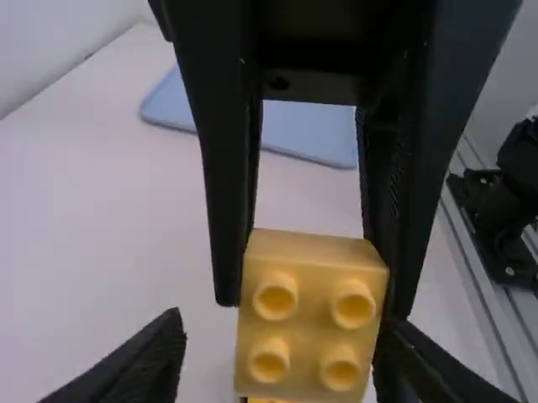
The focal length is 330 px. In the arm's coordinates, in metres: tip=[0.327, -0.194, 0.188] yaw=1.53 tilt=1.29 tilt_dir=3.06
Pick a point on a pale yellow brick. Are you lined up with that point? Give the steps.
Pale yellow brick: at (313, 328)
Going straight down, the gripper lands at: (277, 323)
Error right in the image ≈ 0.004 m
Error up in the image ≈ -0.012 m
Image right, in the arm's axes = (cos(yaw), sin(yaw)) = (cos(1.53), sin(1.53)) = (0.041, 0.999)
Image up, in the arm's axes = (-sin(yaw), cos(yaw)) = (-0.999, 0.041)
Move = error right · image right + error up · image up = 0.004 · (0.041, 0.999) + (-0.012) · (-0.999, 0.041) = (0.012, 0.004) m
New position = tip + move = (0.327, -0.194) + (0.012, 0.004) = (0.339, -0.190) m
Distance to move = √(0.012² + 0.004²) = 0.013 m
Lined up (within 0.02 m)? 0.013 < 0.02, so yes
